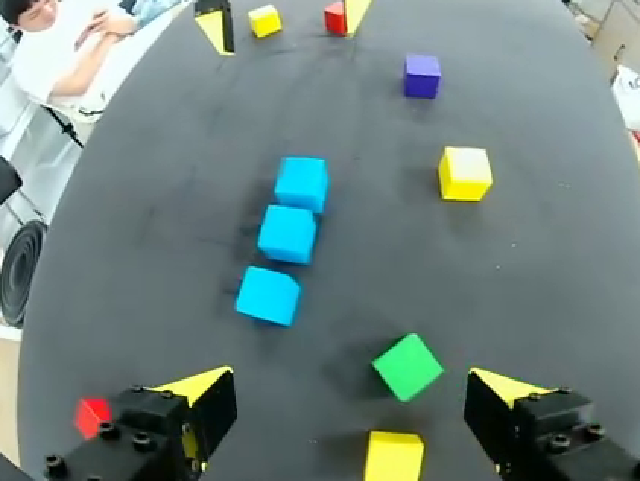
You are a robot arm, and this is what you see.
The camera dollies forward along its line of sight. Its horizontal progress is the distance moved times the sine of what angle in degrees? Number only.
22
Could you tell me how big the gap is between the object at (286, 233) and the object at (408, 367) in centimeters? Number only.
8.0
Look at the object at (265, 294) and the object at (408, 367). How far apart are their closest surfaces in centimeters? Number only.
6.0
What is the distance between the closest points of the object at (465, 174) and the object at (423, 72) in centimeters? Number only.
8.0
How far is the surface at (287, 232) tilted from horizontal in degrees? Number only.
1
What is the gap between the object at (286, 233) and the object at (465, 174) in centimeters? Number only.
9.6
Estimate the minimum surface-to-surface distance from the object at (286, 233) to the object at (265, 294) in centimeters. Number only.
1.2
